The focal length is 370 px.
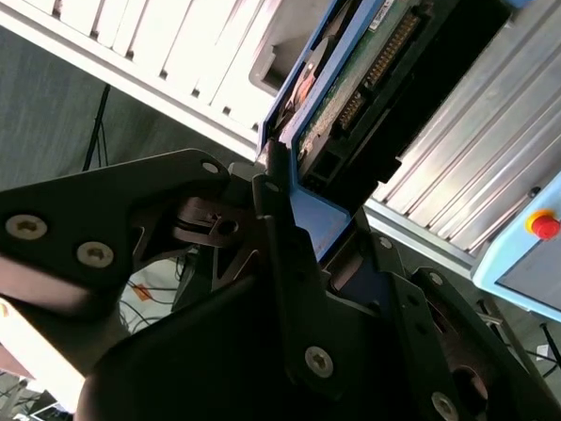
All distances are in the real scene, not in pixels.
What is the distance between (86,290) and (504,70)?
0.479 meters

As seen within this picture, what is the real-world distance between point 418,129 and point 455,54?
0.023 meters

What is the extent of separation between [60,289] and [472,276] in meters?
0.566

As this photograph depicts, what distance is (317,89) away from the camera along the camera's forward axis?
152 millimetres

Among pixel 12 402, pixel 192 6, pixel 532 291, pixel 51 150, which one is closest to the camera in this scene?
pixel 192 6

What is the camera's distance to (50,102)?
4.201 ft

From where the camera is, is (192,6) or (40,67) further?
(40,67)

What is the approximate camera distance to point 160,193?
9.2 centimetres

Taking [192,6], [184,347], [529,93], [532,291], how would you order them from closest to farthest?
[184,347] → [192,6] → [529,93] → [532,291]

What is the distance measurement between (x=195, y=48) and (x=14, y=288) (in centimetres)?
39.0

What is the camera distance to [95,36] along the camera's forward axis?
1.312 feet

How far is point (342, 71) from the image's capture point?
5.48 inches

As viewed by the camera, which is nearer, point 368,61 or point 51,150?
point 368,61

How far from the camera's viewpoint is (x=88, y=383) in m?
0.055

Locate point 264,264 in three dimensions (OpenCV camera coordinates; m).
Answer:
(-0.004, 0.013, 0.088)

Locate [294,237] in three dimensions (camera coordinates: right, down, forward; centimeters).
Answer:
(0.3, 0.7, 9.5)

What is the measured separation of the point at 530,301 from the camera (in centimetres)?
54.3

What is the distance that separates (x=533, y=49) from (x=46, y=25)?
523mm

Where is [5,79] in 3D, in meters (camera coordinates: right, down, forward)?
(-0.929, -0.442, 1.245)

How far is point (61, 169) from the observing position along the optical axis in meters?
1.417

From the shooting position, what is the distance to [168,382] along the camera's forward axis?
0.057 m

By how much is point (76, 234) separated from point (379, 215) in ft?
1.567
